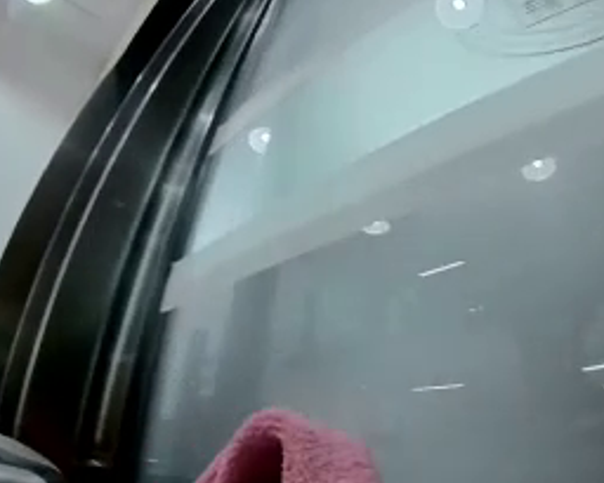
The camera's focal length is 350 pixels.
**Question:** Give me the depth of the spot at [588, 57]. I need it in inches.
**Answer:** 4.6 inches, roughly.

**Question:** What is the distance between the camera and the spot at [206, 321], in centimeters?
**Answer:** The camera is 24.8 centimeters from the spot at [206, 321].

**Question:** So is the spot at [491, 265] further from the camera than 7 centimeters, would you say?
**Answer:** yes

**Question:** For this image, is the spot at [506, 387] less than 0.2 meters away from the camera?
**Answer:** yes

